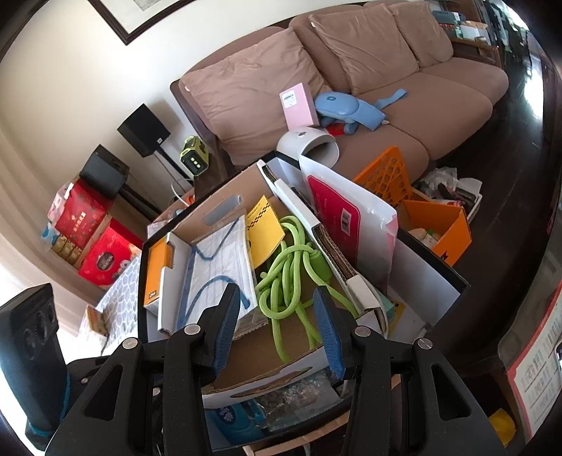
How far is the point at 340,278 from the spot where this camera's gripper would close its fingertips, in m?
0.043

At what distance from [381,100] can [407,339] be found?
85.4 cm

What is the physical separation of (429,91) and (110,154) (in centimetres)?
146.1

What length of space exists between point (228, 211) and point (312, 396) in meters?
0.265

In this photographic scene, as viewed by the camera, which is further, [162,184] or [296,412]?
[162,184]

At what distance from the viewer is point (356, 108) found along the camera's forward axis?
590 millimetres

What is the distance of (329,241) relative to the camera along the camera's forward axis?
0.160 m

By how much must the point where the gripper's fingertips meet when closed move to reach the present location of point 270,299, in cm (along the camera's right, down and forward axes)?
(-0.5, 1.2, 2.6)

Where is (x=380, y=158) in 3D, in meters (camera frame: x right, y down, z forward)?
(0.264, -0.190, 0.475)

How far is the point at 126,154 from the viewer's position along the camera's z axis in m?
0.924

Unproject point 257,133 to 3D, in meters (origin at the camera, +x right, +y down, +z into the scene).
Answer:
(-0.070, -0.382, 0.760)

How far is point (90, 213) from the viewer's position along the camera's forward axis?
67.8cm

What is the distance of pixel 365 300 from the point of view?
10.5 centimetres

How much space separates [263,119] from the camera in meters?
0.745

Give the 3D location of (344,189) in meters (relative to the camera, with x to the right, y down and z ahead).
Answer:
(0.066, -0.042, 0.198)

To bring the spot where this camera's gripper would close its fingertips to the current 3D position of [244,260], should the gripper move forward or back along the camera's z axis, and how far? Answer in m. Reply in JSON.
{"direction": "forward", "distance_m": 0.083}

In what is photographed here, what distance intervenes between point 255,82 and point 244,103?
0.347 ft

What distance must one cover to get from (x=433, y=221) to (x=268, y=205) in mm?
456

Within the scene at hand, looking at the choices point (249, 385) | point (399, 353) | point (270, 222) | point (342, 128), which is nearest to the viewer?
point (399, 353)

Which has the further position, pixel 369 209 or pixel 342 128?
pixel 342 128

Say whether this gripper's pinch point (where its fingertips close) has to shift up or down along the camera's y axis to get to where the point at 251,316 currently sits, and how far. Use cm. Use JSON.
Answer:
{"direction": "down", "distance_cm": 3.0}

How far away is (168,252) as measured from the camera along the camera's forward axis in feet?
0.996

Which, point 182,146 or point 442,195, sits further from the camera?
point 182,146

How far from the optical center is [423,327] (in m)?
0.185

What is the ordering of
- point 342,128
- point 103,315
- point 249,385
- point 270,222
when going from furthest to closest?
point 342,128 > point 103,315 > point 270,222 > point 249,385

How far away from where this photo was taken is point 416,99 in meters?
0.603

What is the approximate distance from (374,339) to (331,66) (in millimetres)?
1098
